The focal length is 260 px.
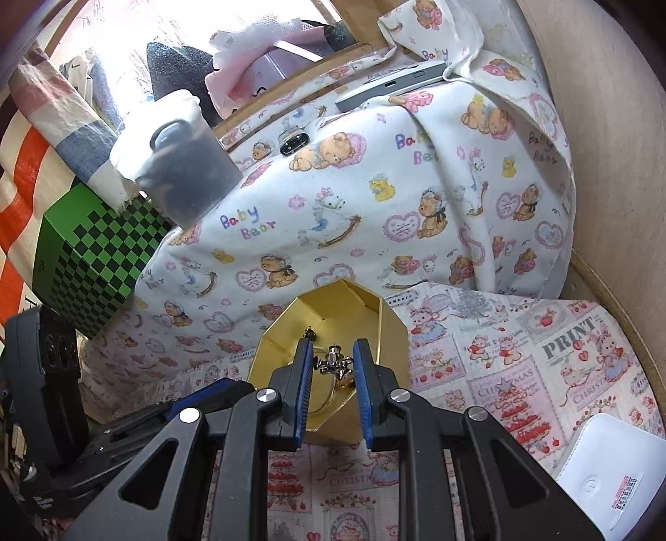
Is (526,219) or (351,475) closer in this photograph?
(351,475)

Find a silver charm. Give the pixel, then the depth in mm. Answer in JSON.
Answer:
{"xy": [333, 363], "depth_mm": 128}

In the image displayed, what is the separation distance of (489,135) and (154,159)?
0.247m

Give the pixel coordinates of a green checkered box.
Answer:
(92,258)

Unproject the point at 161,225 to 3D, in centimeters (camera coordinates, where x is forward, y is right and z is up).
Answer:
(27.1, -22.3, 7.1)

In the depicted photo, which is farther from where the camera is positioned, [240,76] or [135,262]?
[240,76]

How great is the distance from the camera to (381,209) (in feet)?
0.555

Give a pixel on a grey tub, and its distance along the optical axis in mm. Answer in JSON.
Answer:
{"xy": [183, 167], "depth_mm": 162}

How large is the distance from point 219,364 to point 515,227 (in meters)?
0.358

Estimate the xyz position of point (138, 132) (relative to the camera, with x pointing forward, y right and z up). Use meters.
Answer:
(0.127, -0.149, 0.113)

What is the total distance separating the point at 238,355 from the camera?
0.277 metres

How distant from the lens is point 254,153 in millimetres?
235

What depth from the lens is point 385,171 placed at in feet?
0.509

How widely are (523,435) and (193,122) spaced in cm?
32.7

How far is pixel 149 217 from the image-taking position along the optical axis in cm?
25.5

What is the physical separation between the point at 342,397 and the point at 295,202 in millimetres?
139

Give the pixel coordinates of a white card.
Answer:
[612, 475]

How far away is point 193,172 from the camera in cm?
16.9

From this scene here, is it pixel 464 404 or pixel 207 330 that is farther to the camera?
pixel 207 330

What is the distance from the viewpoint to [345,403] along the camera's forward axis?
4.89 inches

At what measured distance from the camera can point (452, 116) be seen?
0.122 metres
